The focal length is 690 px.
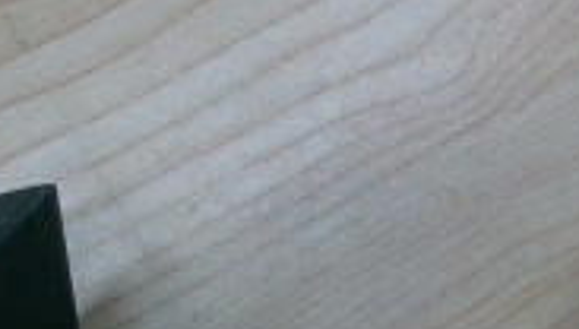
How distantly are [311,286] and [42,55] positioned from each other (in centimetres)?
6.6

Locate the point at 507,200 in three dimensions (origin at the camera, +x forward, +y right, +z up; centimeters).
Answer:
(11.1, 3.6, -0.6)

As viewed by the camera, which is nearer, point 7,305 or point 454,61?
point 7,305

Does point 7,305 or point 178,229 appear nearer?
point 7,305

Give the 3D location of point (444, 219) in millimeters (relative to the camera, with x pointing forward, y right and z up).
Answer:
(110, 25, -9)

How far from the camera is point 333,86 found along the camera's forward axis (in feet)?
0.408

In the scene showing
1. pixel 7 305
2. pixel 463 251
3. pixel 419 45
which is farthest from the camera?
pixel 419 45

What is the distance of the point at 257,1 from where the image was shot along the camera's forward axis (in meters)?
0.134

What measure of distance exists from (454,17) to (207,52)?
0.151 ft

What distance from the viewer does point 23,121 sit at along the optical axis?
0.402 ft

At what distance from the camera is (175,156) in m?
0.118

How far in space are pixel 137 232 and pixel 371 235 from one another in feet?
0.123

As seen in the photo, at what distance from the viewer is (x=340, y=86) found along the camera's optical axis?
12.4cm

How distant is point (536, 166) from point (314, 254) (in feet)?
0.133

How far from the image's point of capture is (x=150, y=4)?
13.4cm

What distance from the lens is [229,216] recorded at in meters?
0.112

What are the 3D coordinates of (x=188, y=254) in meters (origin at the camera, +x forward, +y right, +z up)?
(0.109, -0.016, -0.014)

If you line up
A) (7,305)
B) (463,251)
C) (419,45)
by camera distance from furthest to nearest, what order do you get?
(419,45), (463,251), (7,305)

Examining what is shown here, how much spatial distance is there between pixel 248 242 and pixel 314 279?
12 millimetres

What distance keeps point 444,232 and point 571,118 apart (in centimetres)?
3.2

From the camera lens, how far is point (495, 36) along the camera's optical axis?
0.420ft

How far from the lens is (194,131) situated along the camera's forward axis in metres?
0.121
